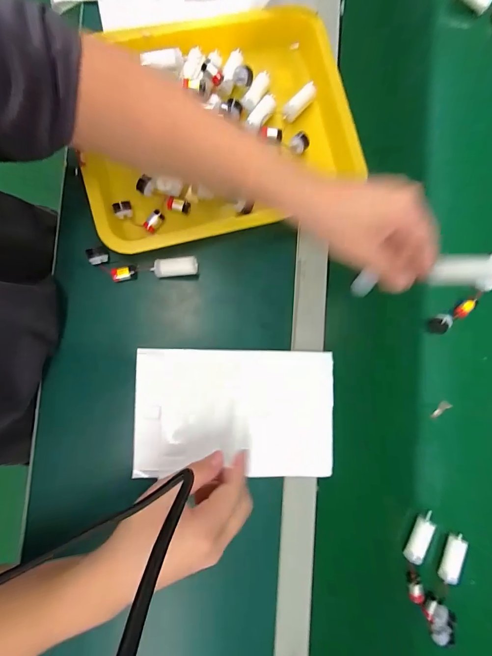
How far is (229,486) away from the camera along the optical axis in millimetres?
292

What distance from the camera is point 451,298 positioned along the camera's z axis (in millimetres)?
437

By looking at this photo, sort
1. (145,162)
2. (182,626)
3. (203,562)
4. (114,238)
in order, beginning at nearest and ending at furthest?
(203,562) < (145,162) < (114,238) < (182,626)

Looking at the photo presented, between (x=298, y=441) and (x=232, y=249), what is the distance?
10.23 inches

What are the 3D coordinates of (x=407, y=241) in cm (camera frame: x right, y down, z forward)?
(14.4, -7.7, 28.7)

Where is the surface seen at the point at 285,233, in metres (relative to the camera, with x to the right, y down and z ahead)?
(0.052, -0.126, 0.432)

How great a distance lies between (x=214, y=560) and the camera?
271 mm

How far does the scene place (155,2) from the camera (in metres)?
0.52

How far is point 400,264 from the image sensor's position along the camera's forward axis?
309 millimetres

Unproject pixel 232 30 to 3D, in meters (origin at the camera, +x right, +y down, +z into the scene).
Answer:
(-0.017, -0.369, 0.401)

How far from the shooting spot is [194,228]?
0.38 meters

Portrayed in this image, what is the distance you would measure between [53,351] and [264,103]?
397 millimetres

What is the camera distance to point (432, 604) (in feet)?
1.31

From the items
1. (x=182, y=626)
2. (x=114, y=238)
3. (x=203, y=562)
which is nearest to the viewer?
(x=203, y=562)

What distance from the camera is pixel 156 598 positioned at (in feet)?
1.42

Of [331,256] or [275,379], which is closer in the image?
[331,256]

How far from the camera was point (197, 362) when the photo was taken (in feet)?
1.30

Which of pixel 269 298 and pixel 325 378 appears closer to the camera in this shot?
pixel 325 378

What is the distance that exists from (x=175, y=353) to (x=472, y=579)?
0.50 m

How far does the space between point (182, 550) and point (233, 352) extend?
0.21 m

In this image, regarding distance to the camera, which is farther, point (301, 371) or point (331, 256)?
point (301, 371)

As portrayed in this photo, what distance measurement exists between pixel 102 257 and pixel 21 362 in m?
0.14

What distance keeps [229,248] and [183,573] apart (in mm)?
353
